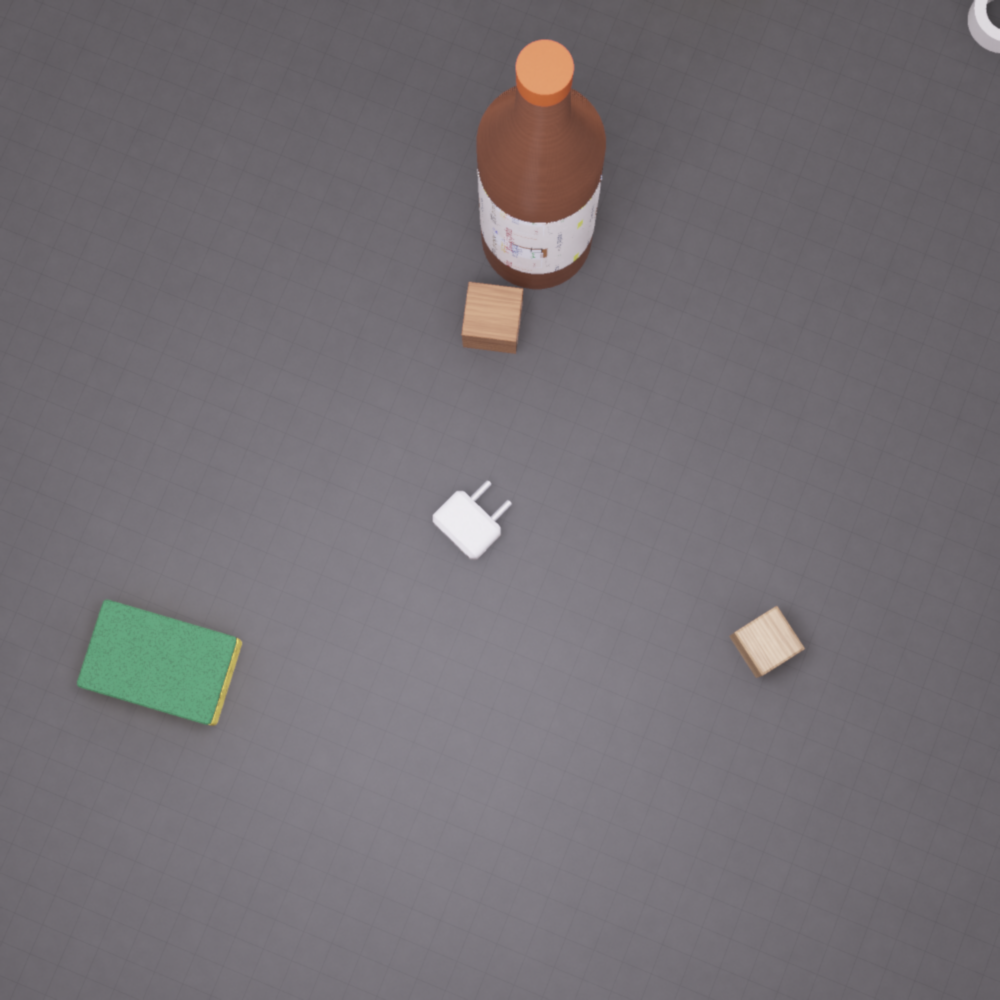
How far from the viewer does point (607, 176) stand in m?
1.26

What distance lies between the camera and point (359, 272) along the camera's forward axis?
124.7 centimetres

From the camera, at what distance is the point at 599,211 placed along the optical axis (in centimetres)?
125.2

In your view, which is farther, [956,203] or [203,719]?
[956,203]

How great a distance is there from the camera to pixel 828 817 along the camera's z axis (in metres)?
1.19

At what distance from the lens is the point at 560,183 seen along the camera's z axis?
104.7cm

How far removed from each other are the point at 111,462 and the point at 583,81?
417 mm

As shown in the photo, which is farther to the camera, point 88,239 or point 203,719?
point 88,239

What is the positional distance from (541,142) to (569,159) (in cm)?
2.6

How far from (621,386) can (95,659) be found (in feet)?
1.29

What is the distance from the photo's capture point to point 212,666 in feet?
3.87

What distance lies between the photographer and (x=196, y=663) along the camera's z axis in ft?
3.87

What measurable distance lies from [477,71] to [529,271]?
0.17 m

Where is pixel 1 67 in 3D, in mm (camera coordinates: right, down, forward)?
(-347, -301, 1270)

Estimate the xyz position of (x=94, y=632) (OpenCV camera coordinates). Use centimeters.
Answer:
(-26.3, 8.6, 118.3)

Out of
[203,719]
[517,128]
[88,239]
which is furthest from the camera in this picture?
[88,239]

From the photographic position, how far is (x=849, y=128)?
1.26 meters

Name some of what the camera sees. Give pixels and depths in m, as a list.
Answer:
- bottle (539, 172): 1.037 m
